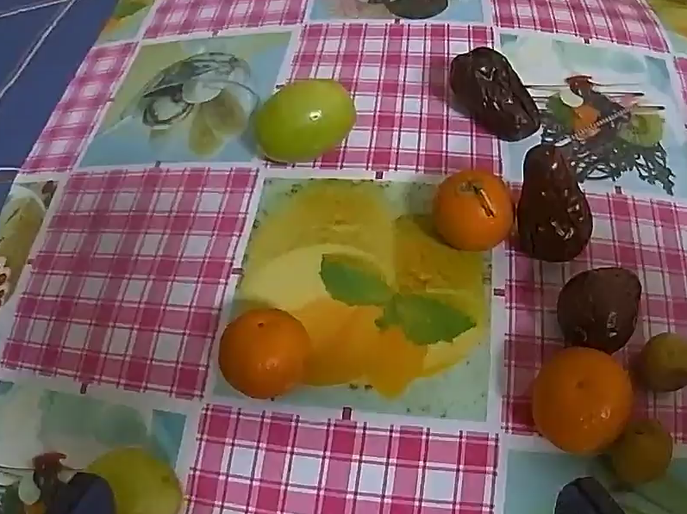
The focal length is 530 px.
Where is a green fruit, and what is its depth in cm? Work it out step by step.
Location: (304, 118)
Edges: (254, 130), (354, 110)
Size in pixels = √((354 − 254)² + (130 − 110)²) = 102 px
Real size ≈ 4.8 cm
Distance from the camera = focal length × real size / size in pixels = 530 × 4.8 / 102 = 24.9 cm
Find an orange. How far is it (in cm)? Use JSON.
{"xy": [582, 390], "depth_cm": 16.8}
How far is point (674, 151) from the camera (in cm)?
23.7
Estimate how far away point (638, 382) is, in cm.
19.4
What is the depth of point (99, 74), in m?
0.319
